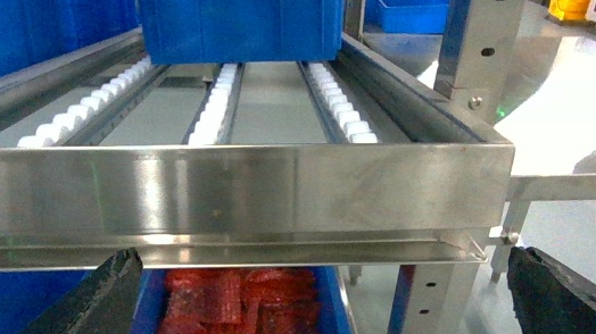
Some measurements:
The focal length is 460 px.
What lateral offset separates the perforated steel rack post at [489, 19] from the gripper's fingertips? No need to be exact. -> Roughly 16 cm to the right.
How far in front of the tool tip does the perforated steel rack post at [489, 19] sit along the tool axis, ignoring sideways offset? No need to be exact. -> The perforated steel rack post at [489, 19]: 33 cm.
